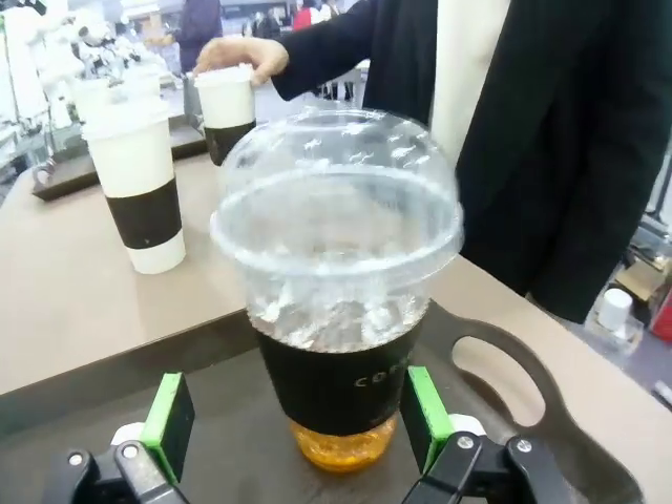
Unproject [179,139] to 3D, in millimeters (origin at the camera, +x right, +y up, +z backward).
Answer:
(-348, 271, -762)

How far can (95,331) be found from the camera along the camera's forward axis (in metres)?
0.29

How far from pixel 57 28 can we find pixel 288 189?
8.410 ft

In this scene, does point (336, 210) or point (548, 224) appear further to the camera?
point (548, 224)

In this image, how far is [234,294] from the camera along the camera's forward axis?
0.34 meters

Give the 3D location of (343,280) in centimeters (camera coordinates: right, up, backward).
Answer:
(0.2, -0.5, -10.9)

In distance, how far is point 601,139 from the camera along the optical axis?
31.3cm

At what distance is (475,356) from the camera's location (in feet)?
0.86

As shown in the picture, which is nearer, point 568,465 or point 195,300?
point 568,465

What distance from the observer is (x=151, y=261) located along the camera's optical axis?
35.5 cm

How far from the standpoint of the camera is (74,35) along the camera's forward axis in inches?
57.22

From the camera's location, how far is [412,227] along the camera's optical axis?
111mm

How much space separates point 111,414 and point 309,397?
0.569 ft

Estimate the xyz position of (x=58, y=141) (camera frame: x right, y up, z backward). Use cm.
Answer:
(-173.6, 75.4, -183.5)

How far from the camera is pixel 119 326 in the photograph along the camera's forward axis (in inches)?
11.84

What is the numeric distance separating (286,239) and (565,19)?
0.35 meters

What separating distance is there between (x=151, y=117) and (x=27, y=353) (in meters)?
0.25

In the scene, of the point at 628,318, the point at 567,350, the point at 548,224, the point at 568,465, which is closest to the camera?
the point at 568,465

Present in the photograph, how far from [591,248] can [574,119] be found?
14.0cm

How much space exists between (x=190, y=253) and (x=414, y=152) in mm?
336

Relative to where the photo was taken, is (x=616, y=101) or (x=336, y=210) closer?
(x=336, y=210)

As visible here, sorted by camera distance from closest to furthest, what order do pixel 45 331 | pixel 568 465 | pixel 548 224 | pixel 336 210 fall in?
pixel 336 210, pixel 568 465, pixel 45 331, pixel 548 224

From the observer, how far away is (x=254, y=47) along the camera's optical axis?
0.49m
